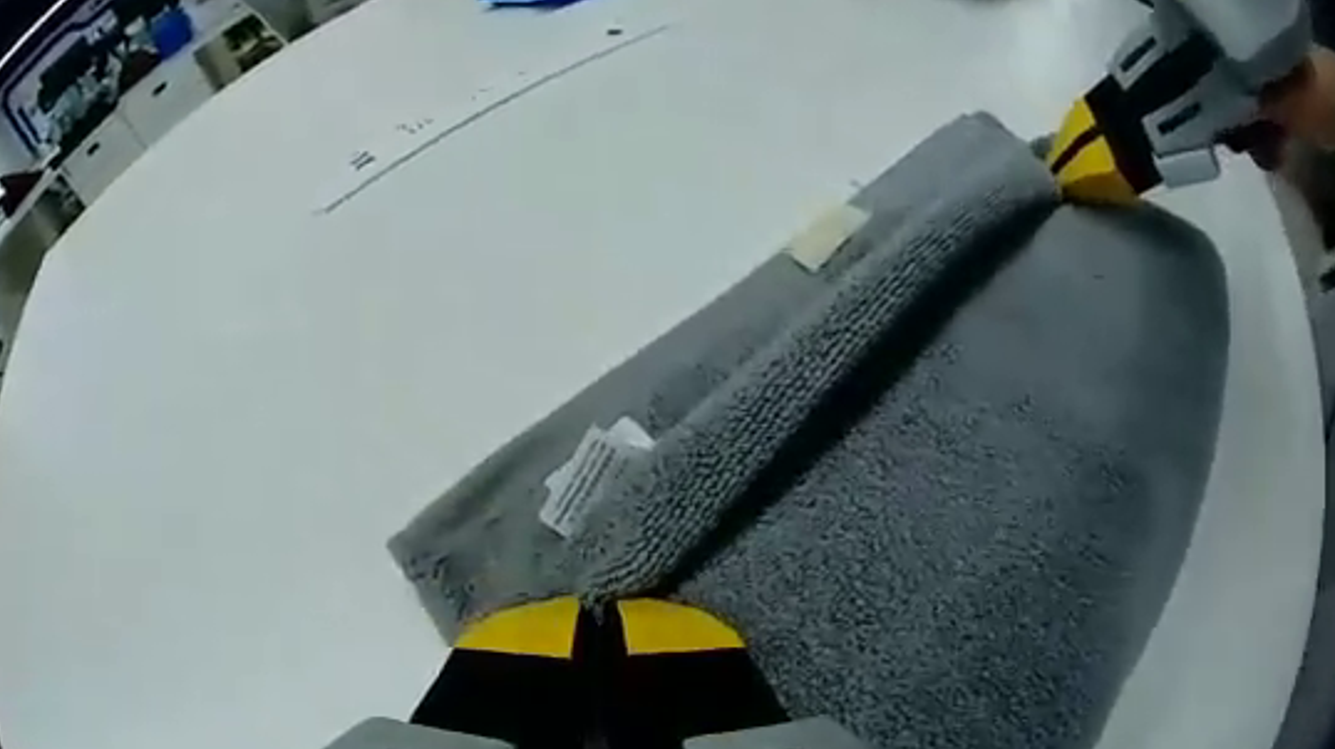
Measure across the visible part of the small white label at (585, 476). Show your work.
Physical size ≈ 3.5 cm
Edge pixels: (544, 522), (634, 423)
Size in the image = √((634 - 544)² + (522 - 423)²) = 134 px
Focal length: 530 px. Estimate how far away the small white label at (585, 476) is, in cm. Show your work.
Depth = focal length · physical size / size in the image = 530 · 3.5 / 134 = 13.8 cm
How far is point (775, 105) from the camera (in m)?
0.250
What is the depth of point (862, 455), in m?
0.126
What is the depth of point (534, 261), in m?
0.204
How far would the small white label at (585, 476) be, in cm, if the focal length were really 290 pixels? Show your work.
Depth = focal length · physical size / size in the image = 290 · 3.5 / 134 = 7.6 cm
